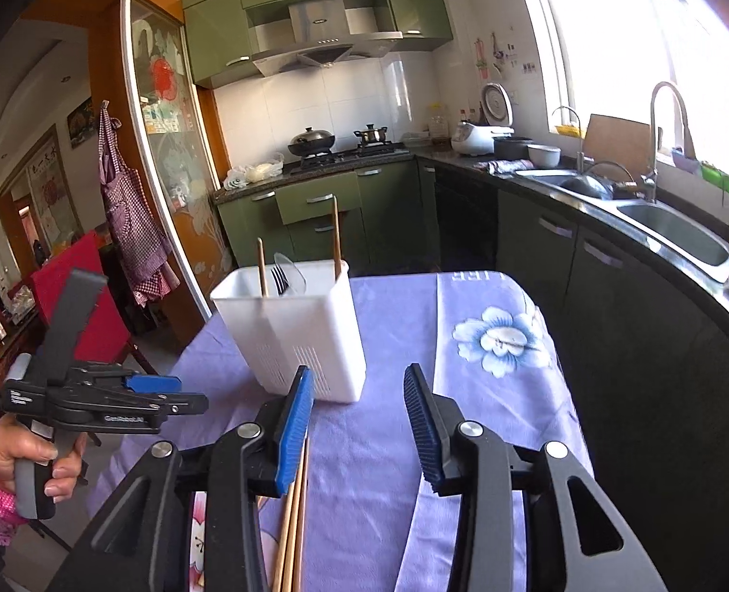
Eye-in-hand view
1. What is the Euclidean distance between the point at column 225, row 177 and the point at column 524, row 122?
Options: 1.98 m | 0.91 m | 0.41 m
1.98 m
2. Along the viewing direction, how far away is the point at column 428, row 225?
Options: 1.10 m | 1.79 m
1.79 m
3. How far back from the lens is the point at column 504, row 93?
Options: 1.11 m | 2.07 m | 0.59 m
1.11 m
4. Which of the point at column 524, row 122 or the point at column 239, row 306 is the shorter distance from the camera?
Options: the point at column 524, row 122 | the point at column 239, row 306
the point at column 239, row 306
